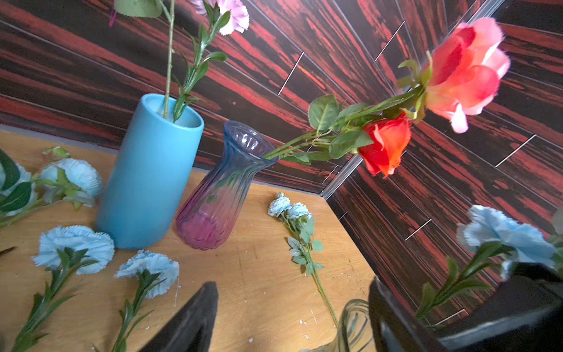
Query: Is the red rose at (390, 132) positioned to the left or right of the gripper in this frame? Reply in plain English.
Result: For alignment with the red rose at (390, 132), the direction of travel is right.
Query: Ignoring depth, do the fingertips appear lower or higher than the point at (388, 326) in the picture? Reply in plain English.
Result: The fingertips are higher in the picture.
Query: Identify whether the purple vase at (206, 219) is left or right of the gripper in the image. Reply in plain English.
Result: With the gripper as reference, the purple vase at (206, 219) sits to the left.
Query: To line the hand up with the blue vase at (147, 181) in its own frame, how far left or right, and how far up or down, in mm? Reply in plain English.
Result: The sideways and vertical offset from the gripper's axis to the blue vase at (147, 181) is 179 millimeters to the left and 28 millimeters down.
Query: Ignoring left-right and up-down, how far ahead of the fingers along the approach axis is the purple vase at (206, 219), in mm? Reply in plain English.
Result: The approach-axis offset between the TCP and the purple vase at (206, 219) is 210 millimeters.
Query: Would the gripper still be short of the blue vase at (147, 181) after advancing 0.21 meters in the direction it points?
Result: No
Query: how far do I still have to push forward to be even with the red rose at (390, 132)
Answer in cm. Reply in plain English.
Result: The forward distance from the fingertips along the tool axis to the red rose at (390, 132) is 14.7 centimeters.
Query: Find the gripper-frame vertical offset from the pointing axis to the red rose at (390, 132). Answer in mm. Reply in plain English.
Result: The TCP, moving up or down in gripper coordinates to center on the red rose at (390, 132), needs to go 33 millimeters up.
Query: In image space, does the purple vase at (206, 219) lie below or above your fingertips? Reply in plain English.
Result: In the image, the purple vase at (206, 219) is above the fingertips.
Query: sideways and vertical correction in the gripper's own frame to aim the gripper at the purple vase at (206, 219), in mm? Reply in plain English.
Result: Aligning the claw with the purple vase at (206, 219) in the end effector's frame takes 141 millimeters to the left and 124 millimeters down.
